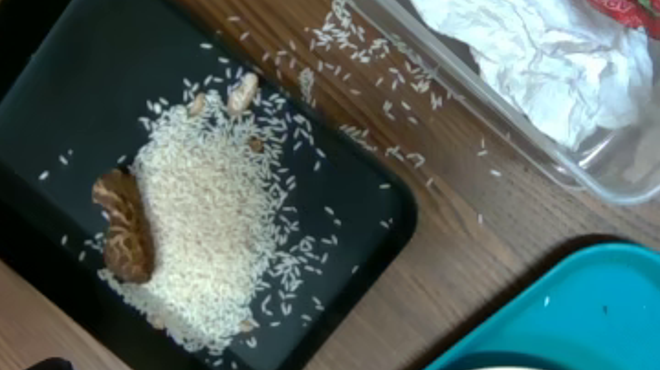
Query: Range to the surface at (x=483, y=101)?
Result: Somewhere near 35.1 centimeters.
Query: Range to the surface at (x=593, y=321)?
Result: Somewhere near 34.7 centimeters.
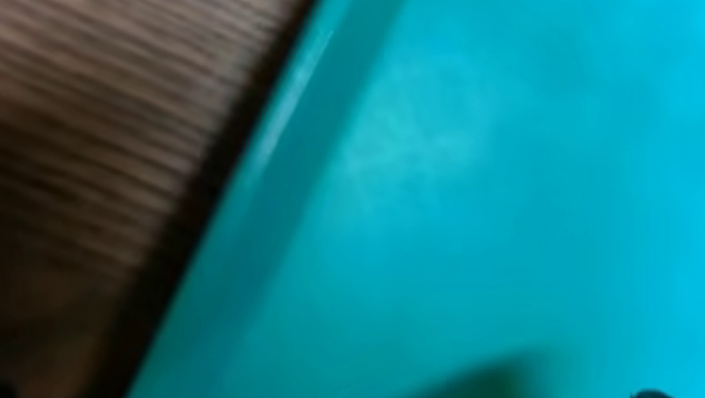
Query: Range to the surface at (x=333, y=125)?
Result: Somewhere near 10.4 centimeters.
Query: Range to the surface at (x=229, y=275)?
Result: Somewhere near 9.8 centimeters.
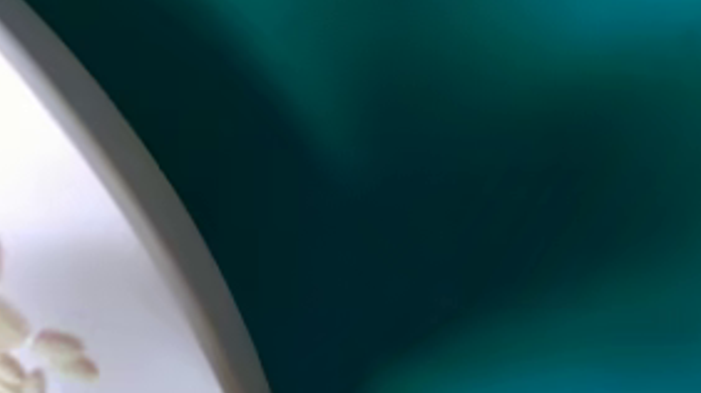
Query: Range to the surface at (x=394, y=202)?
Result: Somewhere near 10.6 centimeters.
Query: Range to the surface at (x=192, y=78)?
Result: Somewhere near 10.4 centimeters.
